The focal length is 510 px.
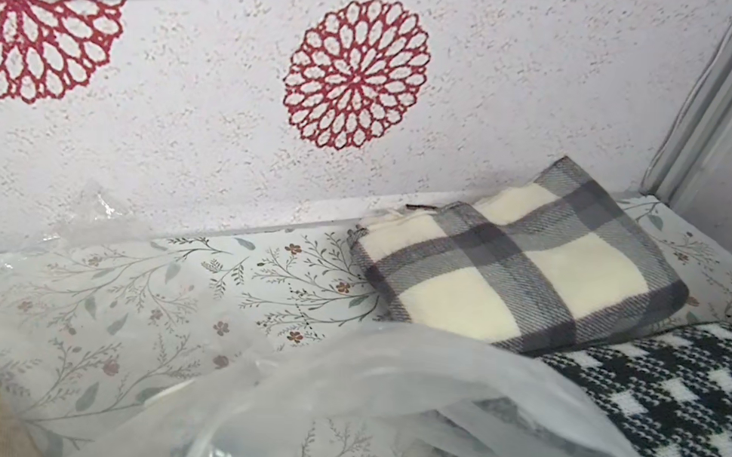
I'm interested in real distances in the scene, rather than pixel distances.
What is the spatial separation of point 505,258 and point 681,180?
396mm

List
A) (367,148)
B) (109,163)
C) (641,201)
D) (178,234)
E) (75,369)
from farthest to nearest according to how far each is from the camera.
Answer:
1. (641,201)
2. (367,148)
3. (178,234)
4. (109,163)
5. (75,369)

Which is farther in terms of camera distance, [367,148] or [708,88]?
[708,88]

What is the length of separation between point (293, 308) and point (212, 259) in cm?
11.1

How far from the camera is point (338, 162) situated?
2.143 ft

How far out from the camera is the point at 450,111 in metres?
0.673

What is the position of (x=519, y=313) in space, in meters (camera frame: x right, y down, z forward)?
(0.122, 0.069, 0.514)

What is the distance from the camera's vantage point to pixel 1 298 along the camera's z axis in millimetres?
455

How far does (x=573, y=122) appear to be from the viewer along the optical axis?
752 mm

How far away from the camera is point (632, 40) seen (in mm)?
705

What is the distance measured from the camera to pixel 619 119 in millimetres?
776

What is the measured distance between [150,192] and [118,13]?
0.663ft

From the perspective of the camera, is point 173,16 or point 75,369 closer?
point 75,369

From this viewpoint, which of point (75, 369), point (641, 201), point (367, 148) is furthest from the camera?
point (641, 201)

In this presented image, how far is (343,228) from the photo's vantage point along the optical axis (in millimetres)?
654

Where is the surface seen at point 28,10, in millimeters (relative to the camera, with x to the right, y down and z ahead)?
(-317, -197, 409)

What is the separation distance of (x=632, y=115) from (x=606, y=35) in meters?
0.129

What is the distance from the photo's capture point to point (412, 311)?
1.639 ft

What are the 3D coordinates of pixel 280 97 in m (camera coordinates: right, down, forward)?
(-0.099, -0.139, 0.571)

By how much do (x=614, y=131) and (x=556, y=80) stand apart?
5.07 inches

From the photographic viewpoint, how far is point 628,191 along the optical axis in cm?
85.7

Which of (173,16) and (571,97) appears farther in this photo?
(571,97)

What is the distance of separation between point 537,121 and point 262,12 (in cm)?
38.5
